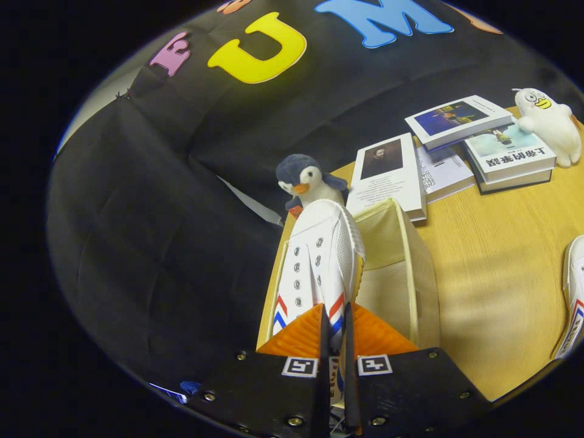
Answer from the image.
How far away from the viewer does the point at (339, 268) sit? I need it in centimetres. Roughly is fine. 13 centimetres
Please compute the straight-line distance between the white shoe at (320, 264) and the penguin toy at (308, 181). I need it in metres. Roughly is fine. 0.31 metres
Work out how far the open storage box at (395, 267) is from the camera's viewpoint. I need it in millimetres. 301 millimetres
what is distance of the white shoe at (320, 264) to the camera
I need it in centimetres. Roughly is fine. 15 centimetres
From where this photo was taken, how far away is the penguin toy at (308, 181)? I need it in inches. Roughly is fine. 17 inches
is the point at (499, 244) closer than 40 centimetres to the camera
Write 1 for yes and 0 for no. 1
